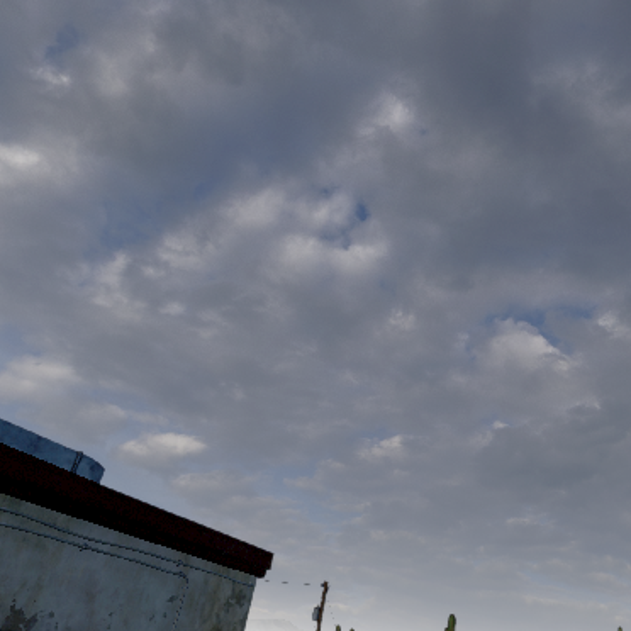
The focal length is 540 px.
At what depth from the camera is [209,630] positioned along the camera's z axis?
4.94 metres

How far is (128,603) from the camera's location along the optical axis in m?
4.36

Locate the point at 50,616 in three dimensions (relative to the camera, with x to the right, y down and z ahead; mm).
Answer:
(-1808, 2149, 3881)

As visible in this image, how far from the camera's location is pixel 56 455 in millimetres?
5482

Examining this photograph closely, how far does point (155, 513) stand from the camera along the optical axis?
4.64 meters

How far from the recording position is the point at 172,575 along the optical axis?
4.74m

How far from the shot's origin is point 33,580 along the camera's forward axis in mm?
3849

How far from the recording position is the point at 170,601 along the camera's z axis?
468 centimetres

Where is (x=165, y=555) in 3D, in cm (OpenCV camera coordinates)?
(-125, 214, 473)

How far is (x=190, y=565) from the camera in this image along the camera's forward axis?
16.1 feet

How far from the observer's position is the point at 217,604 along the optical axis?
200 inches

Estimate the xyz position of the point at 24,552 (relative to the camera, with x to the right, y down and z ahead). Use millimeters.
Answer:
(-1925, 1658, 3849)
